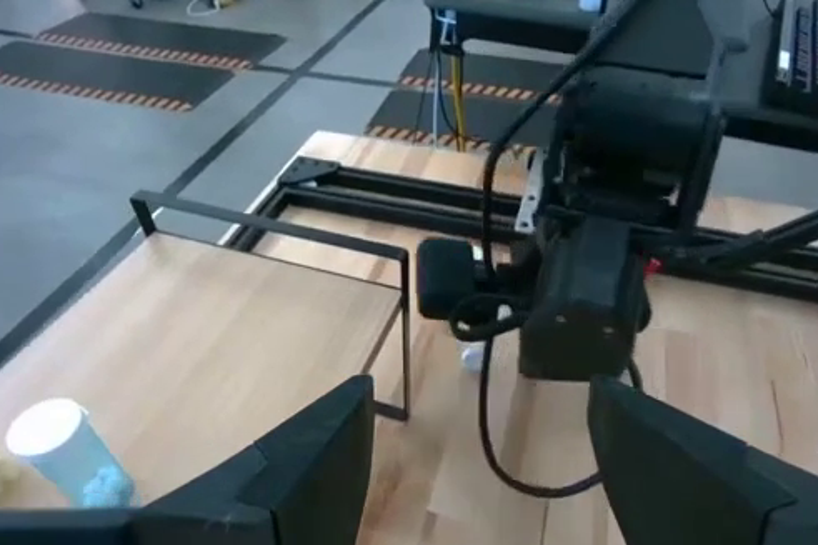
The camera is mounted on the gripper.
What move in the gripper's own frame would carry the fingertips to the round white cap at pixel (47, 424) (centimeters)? Left by 16.3 cm, down by 6.0 cm and forward by 8.4 cm
